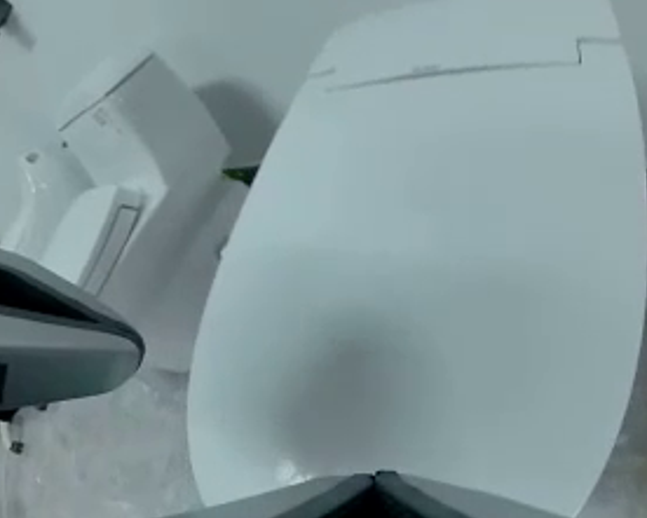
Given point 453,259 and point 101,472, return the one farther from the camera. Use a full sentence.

From the camera's viewpoint, the farther of point 453,259 and point 101,472 is point 101,472.

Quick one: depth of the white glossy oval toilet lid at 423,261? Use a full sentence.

Relative to the camera, the white glossy oval toilet lid at 423,261 sits at a depth of 25.7 cm.

